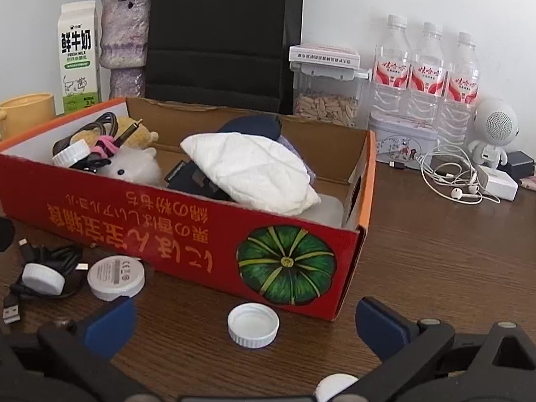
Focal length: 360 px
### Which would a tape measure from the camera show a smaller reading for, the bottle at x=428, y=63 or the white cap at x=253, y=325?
The white cap.

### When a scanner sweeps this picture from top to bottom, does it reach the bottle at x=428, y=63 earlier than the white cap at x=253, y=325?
Yes.

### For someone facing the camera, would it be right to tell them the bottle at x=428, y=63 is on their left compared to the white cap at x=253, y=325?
Yes.

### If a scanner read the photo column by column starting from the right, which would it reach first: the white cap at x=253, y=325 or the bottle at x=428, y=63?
The bottle.

